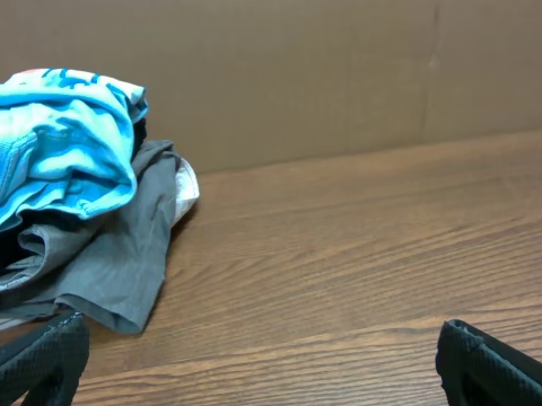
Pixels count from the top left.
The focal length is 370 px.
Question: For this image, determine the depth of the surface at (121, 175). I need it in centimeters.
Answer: 30.2 centimeters

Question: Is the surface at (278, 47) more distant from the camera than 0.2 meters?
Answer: Yes

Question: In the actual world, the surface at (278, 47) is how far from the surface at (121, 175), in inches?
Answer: 13.8 inches

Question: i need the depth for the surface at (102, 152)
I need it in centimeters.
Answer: 29.1 centimeters

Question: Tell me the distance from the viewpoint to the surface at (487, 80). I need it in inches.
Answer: 25.2 inches

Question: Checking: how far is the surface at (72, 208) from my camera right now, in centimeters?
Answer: 28.6 centimeters

